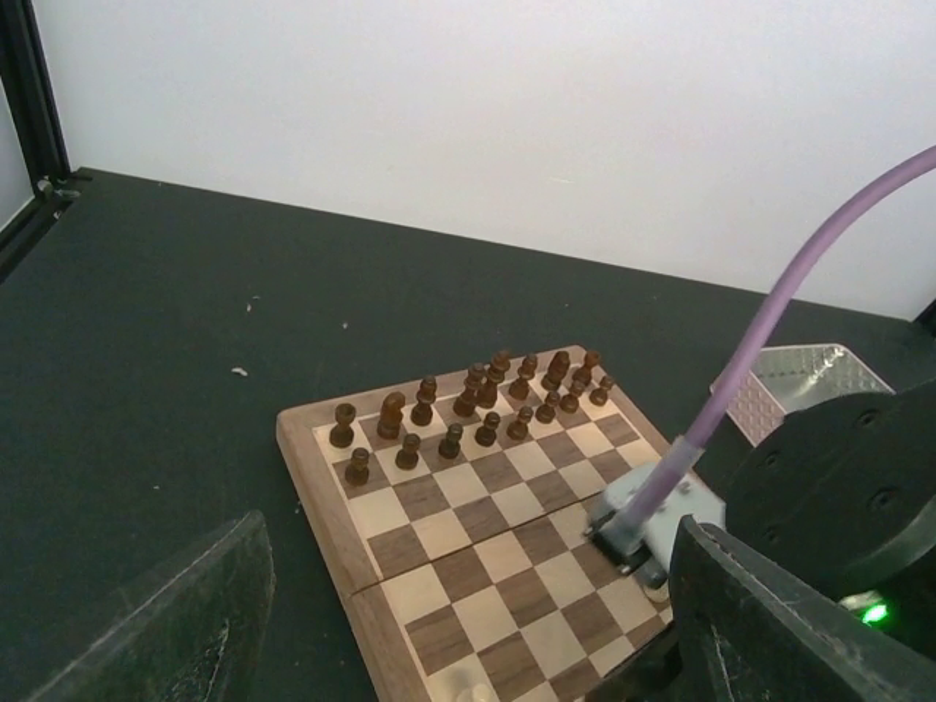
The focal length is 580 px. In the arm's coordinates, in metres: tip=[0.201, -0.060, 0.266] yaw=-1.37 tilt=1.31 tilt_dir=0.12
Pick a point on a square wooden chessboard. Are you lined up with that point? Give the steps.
Square wooden chessboard: pixel (470, 578)
Where the gripper would land if lowered vertically: below the picture
Gap right in the picture ~ 0.061 m
Gap up in the picture ~ 0.122 m
Picture right, in the arm's axes = (cos(yaw), sin(yaw)) = (cos(-1.37), sin(-1.37)) = (0.199, -0.980)
Picture up, in the arm's axes = (-sin(yaw), cos(yaw)) = (0.980, 0.199)
Move = gap right * picture right + gap up * picture up = 0.061 * (0.199, -0.980) + 0.122 * (0.980, 0.199) = (0.132, -0.036) m
New position = tip + move = (0.201, -0.060) + (0.132, -0.036) = (0.333, -0.096) m
Length of the move = sqrt(0.132**2 + (-0.036)**2) = 0.137 m
Lined up (within 0.02 m)? 0.137 >= 0.02, so no
